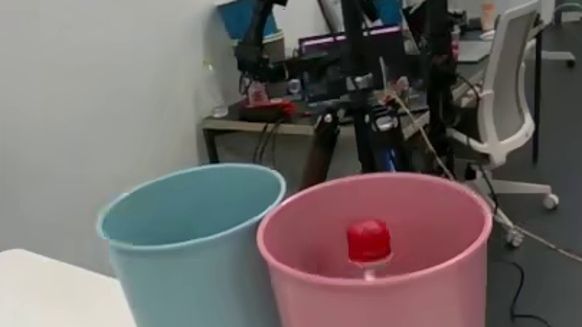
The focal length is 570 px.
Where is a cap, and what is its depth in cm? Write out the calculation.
Pixel: (368, 239)
Opposite edges: (347, 244), (389, 241)
Apparent size = sqrt((389 - 347)**2 + (244 - 241)**2) = 42 px
True size ~ 3.0 cm
Distance from the camera = focal length * true size / apparent size = 570 * 3.0 / 42 = 40.7 cm
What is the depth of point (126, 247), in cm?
42.8
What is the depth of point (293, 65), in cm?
123.8
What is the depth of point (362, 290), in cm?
33.6
